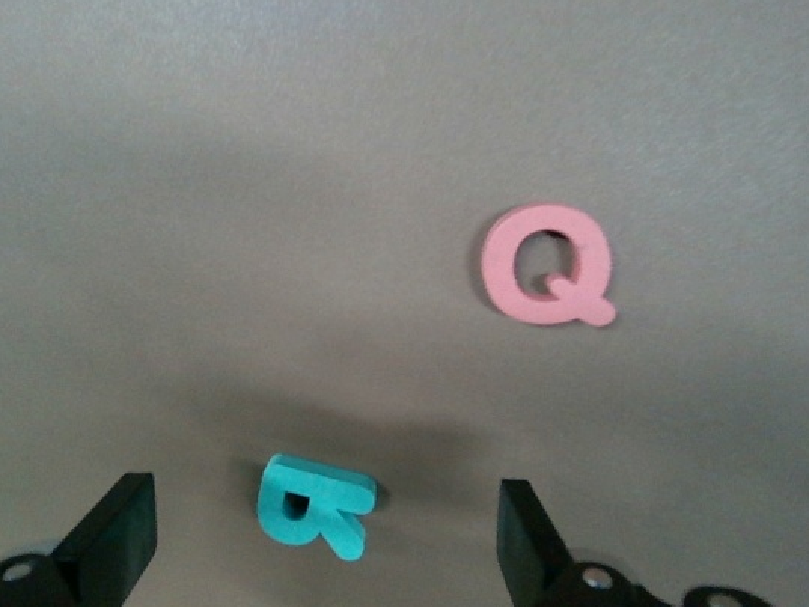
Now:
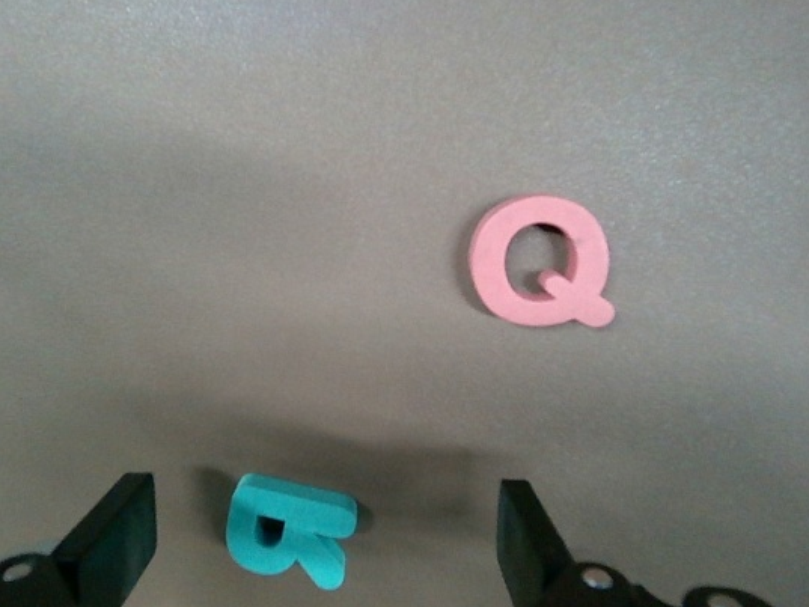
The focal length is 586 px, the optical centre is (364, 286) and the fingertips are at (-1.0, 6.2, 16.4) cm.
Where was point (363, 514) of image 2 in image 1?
[382, 493]
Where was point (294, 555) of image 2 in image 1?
[318, 528]
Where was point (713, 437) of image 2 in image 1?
[711, 430]
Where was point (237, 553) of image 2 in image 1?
[266, 525]
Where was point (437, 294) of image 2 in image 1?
[451, 293]
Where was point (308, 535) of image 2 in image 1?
[330, 511]
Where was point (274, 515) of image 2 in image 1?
[300, 492]
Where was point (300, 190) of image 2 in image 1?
[321, 191]
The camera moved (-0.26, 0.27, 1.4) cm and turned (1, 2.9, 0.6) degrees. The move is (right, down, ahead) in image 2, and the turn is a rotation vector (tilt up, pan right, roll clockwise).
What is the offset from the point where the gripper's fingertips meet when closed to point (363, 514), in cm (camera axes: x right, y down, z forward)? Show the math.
Match in image 1: (382, 493)
Lens distortion: small, but there's too little parallax to triangulate reliably
Depth by eye ≈ 16.2 cm
Right of the camera = (x - centre x) × depth / focal length = (363 - 364) × 16.2 / 586 = 0.0 cm
Down from the camera = (y - centre y) × depth / focal length = (514 - 286) × 16.2 / 586 = 6.3 cm
From the fingertips = (right, down, depth) - fingertips = (0.0, 6.3, 16.2) - (-1.0, 6.2, 16.4) = (1.0, 0.1, -0.2) cm
Between the fingers? yes
